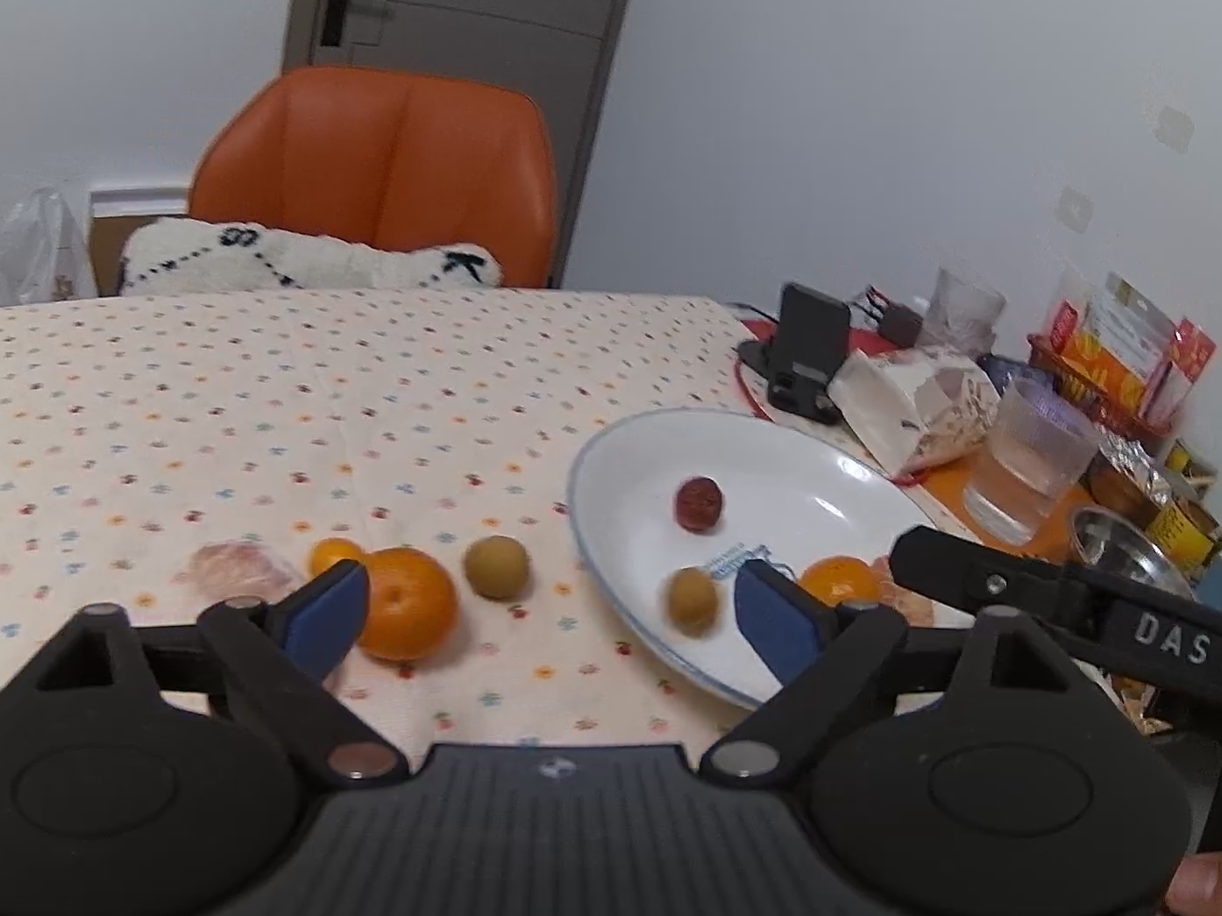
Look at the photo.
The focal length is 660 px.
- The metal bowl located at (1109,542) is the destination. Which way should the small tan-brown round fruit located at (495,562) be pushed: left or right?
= right
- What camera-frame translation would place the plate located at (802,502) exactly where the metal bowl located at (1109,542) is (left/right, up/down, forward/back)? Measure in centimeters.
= right: 26.9 / down: 4.5 / back: 0.1
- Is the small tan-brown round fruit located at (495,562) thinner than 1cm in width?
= no
